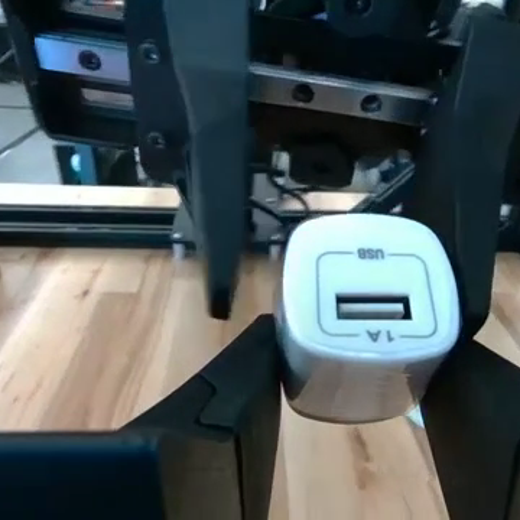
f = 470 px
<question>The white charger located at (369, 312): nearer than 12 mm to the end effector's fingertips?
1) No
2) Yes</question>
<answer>1) No</answer>
